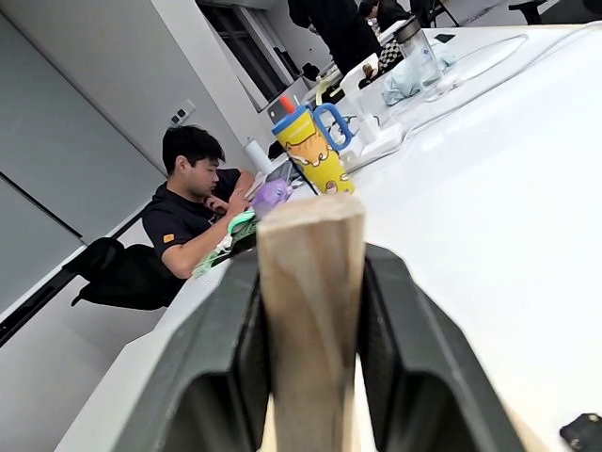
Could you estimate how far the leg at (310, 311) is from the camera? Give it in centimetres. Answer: 7 centimetres
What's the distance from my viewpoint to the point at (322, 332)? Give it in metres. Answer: 0.07 metres
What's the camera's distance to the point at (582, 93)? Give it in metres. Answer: 0.38 metres
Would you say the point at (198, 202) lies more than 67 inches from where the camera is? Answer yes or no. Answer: No
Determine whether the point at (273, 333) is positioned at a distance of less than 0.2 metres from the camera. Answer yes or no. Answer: Yes
